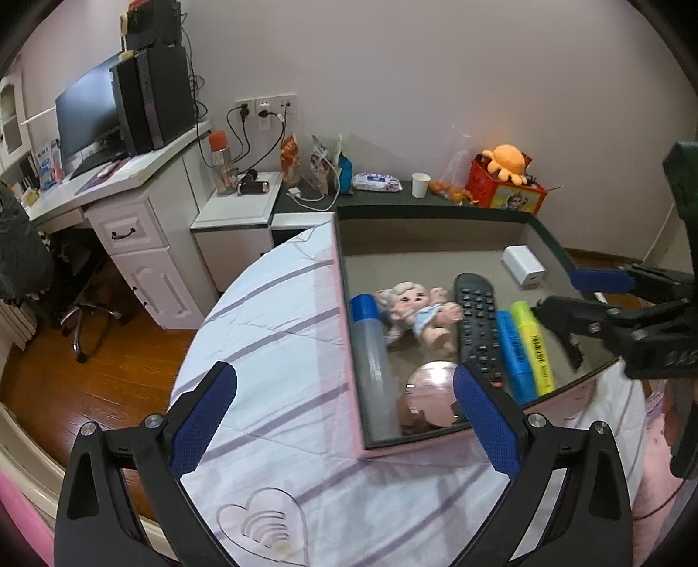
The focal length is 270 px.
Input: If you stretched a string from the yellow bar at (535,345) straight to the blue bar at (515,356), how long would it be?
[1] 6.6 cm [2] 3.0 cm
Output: [2] 3.0 cm
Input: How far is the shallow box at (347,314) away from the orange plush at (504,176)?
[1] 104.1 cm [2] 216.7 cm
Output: [1] 104.1 cm
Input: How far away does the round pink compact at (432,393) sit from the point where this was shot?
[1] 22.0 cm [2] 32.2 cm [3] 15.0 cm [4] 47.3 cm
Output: [3] 15.0 cm
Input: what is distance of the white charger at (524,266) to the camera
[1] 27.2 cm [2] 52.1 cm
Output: [1] 27.2 cm
